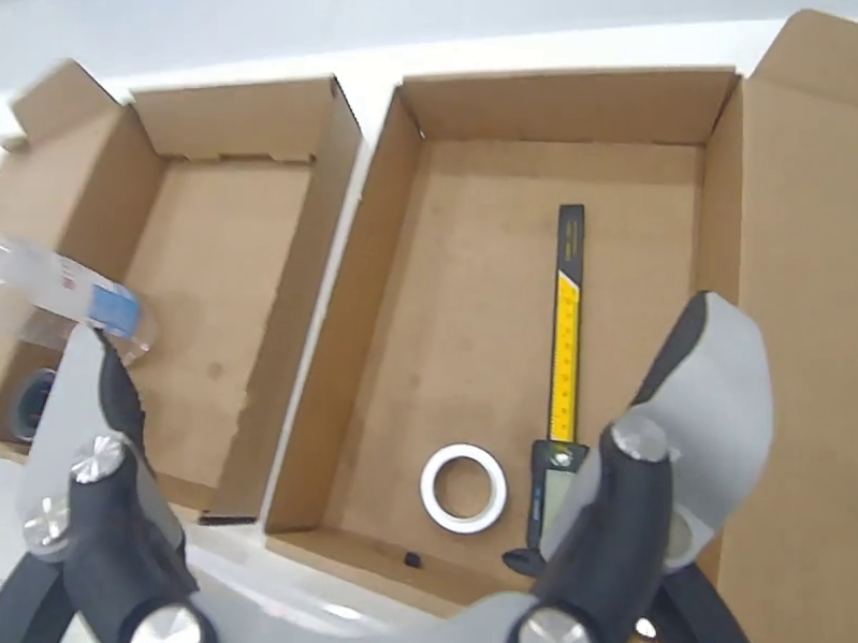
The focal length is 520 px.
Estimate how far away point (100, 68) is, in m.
2.14
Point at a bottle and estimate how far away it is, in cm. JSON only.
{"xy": [2, 282], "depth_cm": 31.3}
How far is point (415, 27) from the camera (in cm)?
161.4
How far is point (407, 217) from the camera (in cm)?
39.5
